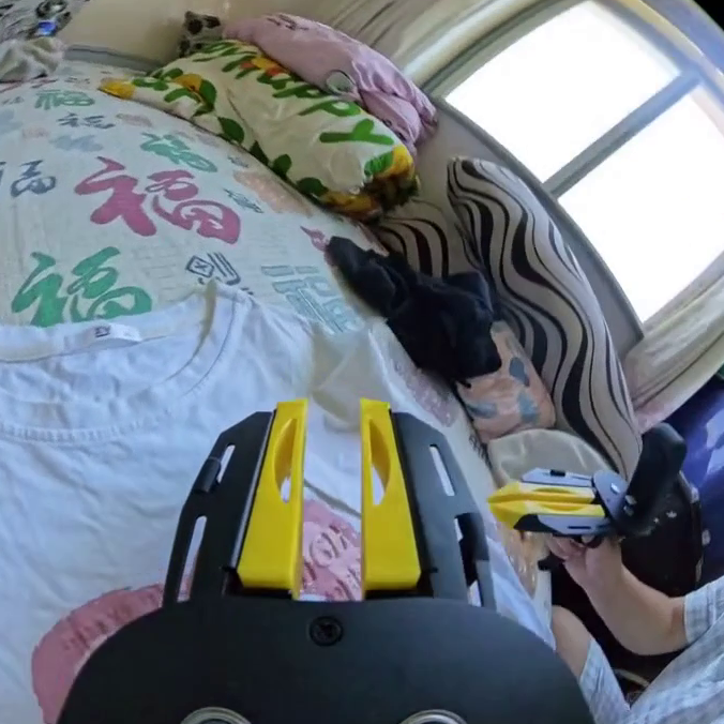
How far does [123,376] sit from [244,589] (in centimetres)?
17.1

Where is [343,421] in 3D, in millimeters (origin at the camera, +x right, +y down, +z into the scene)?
(-18, 56, 282)

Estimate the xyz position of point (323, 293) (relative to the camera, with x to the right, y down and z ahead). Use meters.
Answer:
(-0.054, -0.100, 0.433)

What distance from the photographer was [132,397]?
6.04 inches

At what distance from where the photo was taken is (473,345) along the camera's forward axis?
549 millimetres

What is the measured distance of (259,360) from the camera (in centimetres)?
25.5

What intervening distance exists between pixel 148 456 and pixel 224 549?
12.3 cm

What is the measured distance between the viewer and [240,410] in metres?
0.208

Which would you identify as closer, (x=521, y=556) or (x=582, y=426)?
(x=521, y=556)

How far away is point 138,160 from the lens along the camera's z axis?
1.077ft

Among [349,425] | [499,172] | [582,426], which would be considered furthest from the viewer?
[499,172]

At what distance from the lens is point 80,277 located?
0.567ft

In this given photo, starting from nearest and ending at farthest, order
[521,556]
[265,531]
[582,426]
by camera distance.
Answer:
1. [265,531]
2. [521,556]
3. [582,426]

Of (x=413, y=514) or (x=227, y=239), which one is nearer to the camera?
(x=413, y=514)

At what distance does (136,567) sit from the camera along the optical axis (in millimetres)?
99

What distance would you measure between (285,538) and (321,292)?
1.296 ft

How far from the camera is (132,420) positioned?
0.145 metres

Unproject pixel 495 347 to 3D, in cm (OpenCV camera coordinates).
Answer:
(27.7, -3.4, 59.7)

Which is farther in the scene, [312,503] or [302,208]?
[302,208]

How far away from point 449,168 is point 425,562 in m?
1.104

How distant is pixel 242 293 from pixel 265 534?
26.4cm

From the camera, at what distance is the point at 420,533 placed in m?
0.067

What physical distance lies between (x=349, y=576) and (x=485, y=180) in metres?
1.007
